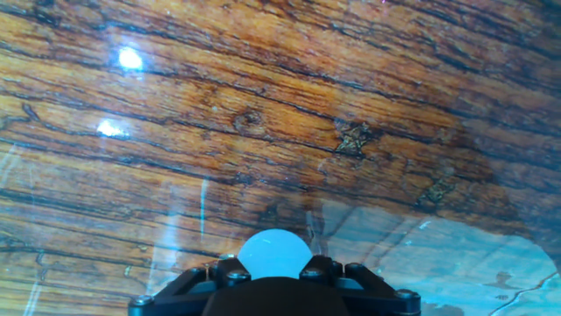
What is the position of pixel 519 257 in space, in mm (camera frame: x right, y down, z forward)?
(191, 83, 322)

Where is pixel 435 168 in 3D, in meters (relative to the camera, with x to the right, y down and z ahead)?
(0.092, 0.008, 0.240)

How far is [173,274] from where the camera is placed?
295 mm

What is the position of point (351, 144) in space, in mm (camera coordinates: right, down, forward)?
(38, -6, 221)

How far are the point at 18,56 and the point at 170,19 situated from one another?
0.222ft

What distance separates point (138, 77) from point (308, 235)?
0.157 metres

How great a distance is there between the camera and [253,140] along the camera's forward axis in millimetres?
213

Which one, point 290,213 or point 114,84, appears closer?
point 114,84

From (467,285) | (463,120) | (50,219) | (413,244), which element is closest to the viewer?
(463,120)

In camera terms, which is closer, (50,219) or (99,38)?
(99,38)

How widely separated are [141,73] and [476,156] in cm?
19.1

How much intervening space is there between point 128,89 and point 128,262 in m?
0.147

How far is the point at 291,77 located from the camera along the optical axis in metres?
0.187

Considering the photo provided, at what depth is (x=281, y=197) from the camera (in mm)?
247

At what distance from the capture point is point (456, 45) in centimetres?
18.4

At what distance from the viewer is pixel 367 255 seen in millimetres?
301

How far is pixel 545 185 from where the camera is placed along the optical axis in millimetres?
260

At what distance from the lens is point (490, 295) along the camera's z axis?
36.5 cm

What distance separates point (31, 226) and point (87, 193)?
0.050 metres

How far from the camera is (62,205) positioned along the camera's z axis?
9.22 inches

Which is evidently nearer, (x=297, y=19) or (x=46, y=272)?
(x=297, y=19)

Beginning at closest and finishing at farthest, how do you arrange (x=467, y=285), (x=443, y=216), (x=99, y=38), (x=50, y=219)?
(x=99, y=38) → (x=50, y=219) → (x=443, y=216) → (x=467, y=285)

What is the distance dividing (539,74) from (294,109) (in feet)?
0.406
